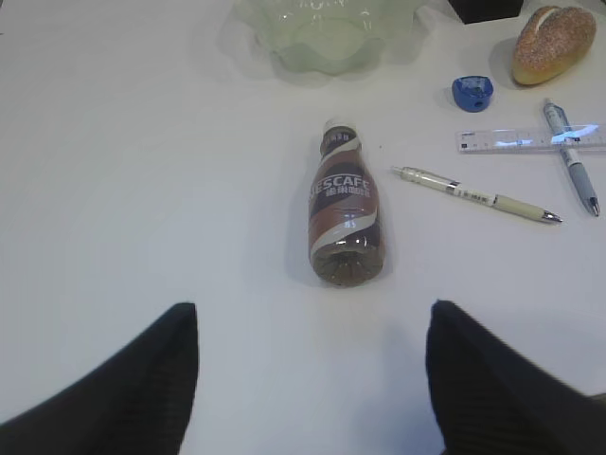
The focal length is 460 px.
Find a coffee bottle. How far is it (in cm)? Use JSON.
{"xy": [346, 232], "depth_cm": 33.0}
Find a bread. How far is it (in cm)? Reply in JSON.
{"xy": [556, 38], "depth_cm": 46.4}
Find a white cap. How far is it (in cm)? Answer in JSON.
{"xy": [337, 120], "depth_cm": 43.5}
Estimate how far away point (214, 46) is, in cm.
58.0
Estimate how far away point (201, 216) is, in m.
0.423
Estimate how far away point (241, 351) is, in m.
0.346
